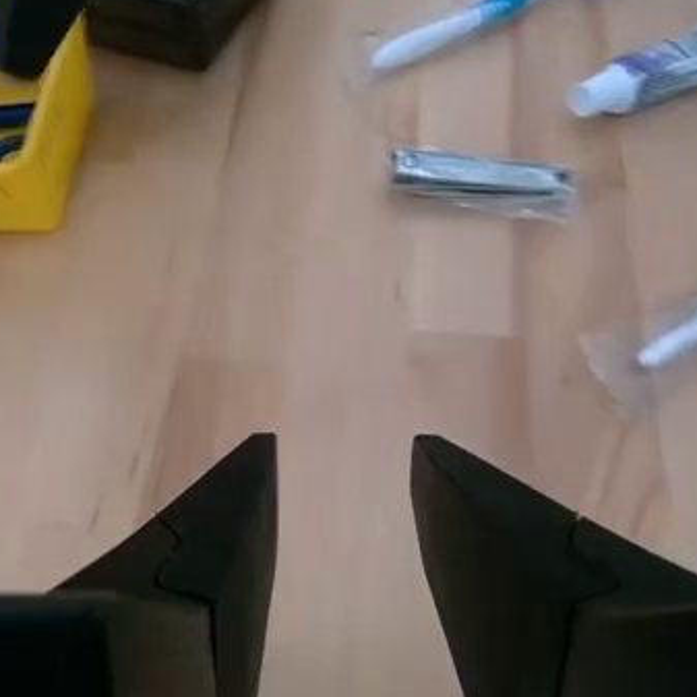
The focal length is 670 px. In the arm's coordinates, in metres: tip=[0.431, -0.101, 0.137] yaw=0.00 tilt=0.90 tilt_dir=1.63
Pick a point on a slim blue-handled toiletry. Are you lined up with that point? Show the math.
Slim blue-handled toiletry: at (431, 38)
Spot straight below the gripper: (348, 621)
Error right in the image: about 0.055 m
Error up in the image: about 0.270 m
Image right, in the arm's axes = (cos(yaw), sin(yaw)) = (cos(0.00), sin(0.00)) = (1.000, 0.000)
Image up, in the arm's axes = (-sin(yaw), cos(yaw)) = (0.000, 1.000)
Move = error right * image right + error up * image up = 0.055 * (1.000, 0.000) + 0.270 * (0.000, 1.000) = (0.055, 0.270) m
Goal = tip + move = (0.431, -0.101) + (0.055, 0.270) = (0.486, 0.169) m
Distance to move = sqrt(0.055^2 + 0.270^2) = 0.276 m
Lined up (within 0.02 m)? 0.276 >= 0.02, so no
